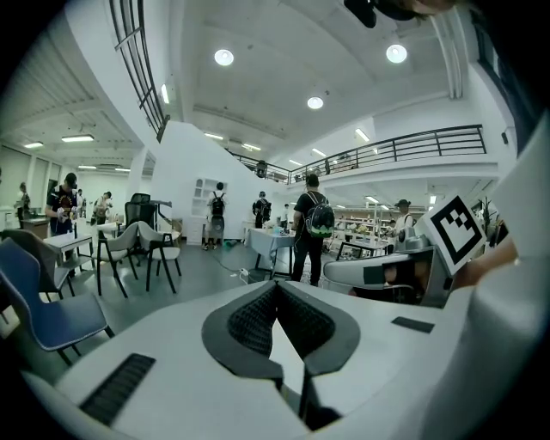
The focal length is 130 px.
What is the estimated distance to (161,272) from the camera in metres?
1.593

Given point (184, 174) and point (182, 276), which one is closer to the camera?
point (182, 276)

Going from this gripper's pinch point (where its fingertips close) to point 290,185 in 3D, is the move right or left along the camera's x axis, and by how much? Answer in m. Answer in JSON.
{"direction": "right", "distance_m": 0.853}

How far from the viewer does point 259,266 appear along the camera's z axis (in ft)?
8.065

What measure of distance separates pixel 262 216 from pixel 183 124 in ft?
13.966

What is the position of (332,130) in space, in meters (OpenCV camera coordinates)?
(2.819, -4.314, 5.477)

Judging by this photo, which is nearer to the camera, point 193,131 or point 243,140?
point 193,131

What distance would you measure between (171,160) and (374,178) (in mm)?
6522

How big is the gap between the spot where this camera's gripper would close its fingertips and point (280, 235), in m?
1.869

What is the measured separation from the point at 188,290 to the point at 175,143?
4426 mm

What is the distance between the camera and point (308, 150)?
853.6 cm

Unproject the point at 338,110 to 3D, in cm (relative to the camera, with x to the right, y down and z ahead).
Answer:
(285.0, -484.3, 459.5)

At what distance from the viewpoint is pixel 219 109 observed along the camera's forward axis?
5.466m

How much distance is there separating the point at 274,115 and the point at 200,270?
24.745 ft

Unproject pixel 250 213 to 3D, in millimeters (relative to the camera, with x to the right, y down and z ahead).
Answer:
(-953, -125, 4925)

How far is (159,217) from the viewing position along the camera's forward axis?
2.290 meters

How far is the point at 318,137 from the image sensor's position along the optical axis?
631.5 cm

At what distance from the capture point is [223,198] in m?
3.360

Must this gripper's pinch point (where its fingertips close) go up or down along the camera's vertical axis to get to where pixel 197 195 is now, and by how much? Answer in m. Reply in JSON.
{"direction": "up", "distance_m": 0.732}

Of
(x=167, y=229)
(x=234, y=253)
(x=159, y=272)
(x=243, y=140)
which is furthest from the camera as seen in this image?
(x=243, y=140)

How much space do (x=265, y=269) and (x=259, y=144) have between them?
913.5 centimetres

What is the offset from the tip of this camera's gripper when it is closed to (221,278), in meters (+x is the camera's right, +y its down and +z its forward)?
(-0.877, 0.947, 1.780)

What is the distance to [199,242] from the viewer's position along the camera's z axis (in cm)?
348.5

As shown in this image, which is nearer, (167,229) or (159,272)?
(159,272)

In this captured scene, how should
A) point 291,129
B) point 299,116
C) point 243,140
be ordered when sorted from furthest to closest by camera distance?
point 243,140 → point 291,129 → point 299,116

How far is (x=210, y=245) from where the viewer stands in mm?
3645

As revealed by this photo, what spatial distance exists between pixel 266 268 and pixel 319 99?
568.4 centimetres
